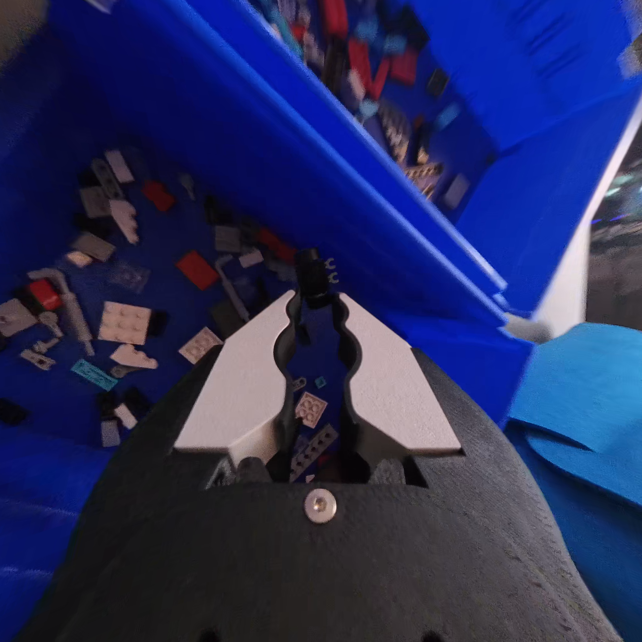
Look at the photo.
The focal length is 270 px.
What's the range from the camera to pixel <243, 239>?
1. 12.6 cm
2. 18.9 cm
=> 2.
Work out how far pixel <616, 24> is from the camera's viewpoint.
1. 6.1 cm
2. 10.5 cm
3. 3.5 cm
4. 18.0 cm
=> 4.
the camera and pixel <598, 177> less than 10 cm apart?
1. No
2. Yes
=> 1.
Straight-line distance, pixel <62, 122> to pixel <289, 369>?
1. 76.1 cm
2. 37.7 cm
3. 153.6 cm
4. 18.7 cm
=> 4.
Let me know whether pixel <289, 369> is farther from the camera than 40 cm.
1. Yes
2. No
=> 2.
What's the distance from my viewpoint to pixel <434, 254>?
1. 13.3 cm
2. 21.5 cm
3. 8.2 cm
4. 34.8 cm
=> 1.
